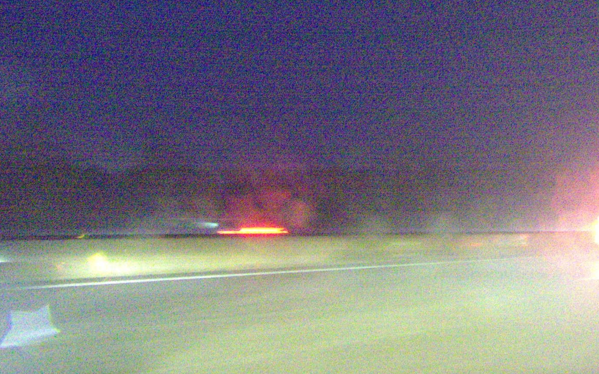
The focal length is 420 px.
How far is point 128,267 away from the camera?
32.0ft

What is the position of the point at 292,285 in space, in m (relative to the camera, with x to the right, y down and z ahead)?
(-0.13, 1.95, 8.66)

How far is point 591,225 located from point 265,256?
11949 millimetres

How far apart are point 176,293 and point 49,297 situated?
194 cm

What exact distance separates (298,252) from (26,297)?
6227mm

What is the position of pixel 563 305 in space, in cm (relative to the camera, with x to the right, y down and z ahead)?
(444, 190, 669)

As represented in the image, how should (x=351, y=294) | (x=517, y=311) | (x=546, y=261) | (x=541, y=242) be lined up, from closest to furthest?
(x=517, y=311)
(x=351, y=294)
(x=546, y=261)
(x=541, y=242)

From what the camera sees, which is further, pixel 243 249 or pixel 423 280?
pixel 243 249

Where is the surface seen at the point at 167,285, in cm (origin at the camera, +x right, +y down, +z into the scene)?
(-258, 186, 853)

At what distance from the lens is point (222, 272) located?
34.1ft

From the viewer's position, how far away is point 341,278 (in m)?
9.29

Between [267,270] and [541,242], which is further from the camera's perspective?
[541,242]

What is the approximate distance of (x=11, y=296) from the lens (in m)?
7.35

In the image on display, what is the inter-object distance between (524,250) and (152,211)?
30.6m

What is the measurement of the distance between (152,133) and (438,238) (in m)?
29.6

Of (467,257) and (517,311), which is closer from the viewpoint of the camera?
(517,311)

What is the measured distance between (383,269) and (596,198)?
9.41m

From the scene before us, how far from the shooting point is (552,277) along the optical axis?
9490mm

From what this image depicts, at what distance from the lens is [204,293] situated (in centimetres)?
767

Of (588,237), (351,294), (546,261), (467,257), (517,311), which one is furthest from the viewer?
(588,237)

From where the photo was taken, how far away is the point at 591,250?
14402 mm

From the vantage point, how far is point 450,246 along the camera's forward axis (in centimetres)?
1433

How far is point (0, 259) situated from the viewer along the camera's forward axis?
29.1 feet
